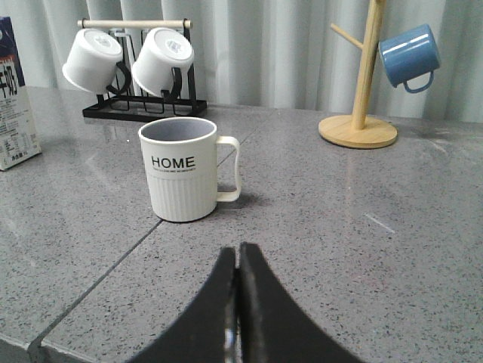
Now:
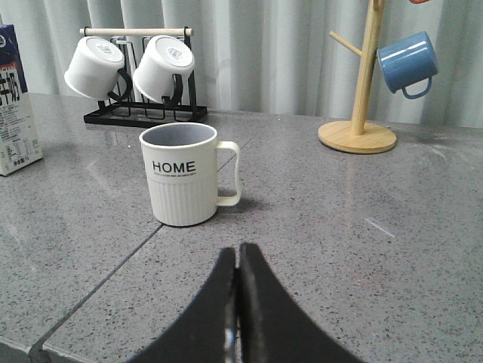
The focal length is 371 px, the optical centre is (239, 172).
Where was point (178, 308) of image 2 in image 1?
[177, 304]
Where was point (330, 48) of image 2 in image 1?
[330, 42]
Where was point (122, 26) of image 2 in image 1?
[121, 17]
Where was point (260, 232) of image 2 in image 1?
[260, 228]
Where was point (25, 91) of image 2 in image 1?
[22, 84]
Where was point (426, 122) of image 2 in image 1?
[427, 116]
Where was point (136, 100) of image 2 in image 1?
[136, 94]
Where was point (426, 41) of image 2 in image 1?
[428, 35]
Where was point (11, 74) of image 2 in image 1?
[8, 67]
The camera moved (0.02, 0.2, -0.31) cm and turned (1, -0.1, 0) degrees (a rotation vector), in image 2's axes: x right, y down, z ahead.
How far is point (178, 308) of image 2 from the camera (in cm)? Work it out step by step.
Match in image 1: (177, 304)
Lens distortion: small
Corrected for the turn = (177, 304) rotated by (-1, 0.1, 0) degrees = (177, 311)
Shift in y = 311 - 308 = 3 px, too small to triangulate
Estimated depth ~ 30.4 cm
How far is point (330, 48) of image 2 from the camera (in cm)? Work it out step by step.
Match in image 1: (330, 42)
Lens distortion: small
Corrected for the turn = (330, 42) rotated by (-1, 0.1, 0) degrees = (330, 49)
Shift in y = 49 - 48 = 1 px, too small to triangulate
Estimated depth ~ 73.5 cm
